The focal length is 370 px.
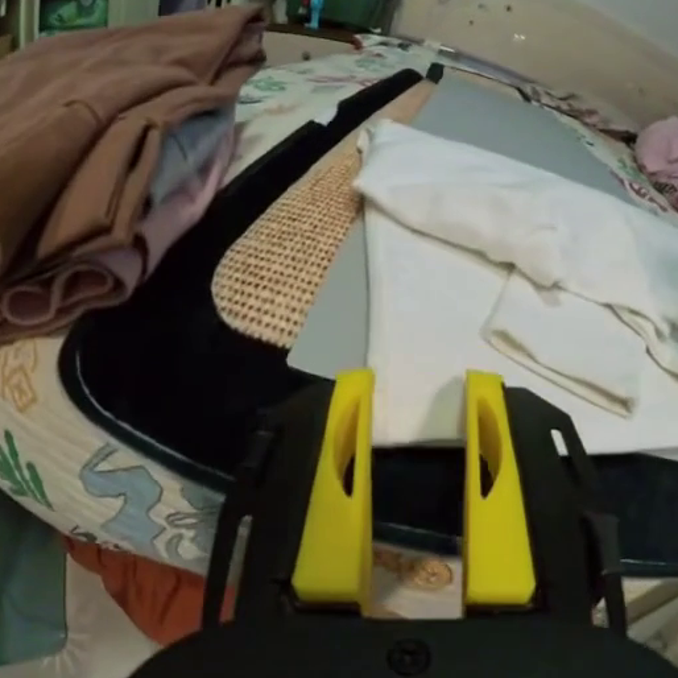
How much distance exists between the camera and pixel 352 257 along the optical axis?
0.36 meters

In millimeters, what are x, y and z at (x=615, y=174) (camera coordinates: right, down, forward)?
(852, -558, 909)

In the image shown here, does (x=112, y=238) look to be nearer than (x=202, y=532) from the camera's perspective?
Yes

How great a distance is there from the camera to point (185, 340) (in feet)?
0.87

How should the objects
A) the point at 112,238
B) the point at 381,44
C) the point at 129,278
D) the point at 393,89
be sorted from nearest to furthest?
the point at 112,238
the point at 129,278
the point at 393,89
the point at 381,44

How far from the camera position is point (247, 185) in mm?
434

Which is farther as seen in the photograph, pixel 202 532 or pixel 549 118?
pixel 549 118

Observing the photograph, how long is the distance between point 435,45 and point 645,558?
308.1 centimetres

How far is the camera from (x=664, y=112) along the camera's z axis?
1.79 metres

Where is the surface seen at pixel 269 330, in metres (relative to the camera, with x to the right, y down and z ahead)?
(-0.053, -0.007, 0.283)

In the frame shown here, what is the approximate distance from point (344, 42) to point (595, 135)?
157.1 centimetres

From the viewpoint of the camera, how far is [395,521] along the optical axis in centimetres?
18.0

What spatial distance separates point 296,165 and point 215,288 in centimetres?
26.5

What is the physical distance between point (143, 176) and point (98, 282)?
11.4cm

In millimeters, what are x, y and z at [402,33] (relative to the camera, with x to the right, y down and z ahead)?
(354, -2334, 2276)

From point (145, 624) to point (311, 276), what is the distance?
0.65 m

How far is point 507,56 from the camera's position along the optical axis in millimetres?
2095

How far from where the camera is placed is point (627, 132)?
1.60m

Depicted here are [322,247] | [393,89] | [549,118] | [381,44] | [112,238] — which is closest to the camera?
[112,238]

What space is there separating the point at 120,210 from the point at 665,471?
43.6 centimetres

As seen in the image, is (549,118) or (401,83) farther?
(549,118)

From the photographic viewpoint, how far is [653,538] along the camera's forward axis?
194 millimetres

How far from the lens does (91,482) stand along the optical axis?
27.0cm
